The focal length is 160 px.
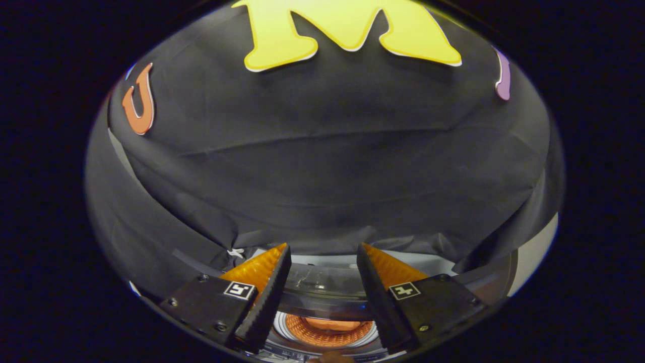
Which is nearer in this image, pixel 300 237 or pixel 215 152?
pixel 215 152

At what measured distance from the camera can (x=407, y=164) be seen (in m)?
0.354

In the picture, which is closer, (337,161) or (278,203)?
(337,161)

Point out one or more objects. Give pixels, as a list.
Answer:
- washing machine [325,330]

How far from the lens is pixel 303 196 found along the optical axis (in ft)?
1.545

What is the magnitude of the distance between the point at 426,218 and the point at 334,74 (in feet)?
2.076

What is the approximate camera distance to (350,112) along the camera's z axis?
0.860 feet

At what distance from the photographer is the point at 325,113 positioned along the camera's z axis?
266mm

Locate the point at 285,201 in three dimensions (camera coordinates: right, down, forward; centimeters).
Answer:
(-13.1, 6.7, 50.2)

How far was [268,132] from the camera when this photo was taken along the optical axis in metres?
0.302

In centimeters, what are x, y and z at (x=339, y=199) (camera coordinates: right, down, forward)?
(3.7, 5.3, 47.1)

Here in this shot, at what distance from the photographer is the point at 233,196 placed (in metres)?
0.508

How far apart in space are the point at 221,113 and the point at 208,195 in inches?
16.86

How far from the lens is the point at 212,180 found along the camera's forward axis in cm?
44.1

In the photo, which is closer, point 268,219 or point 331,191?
point 331,191

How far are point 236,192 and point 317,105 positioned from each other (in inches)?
16.42

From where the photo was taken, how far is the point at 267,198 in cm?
49.3

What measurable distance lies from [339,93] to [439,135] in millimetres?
240
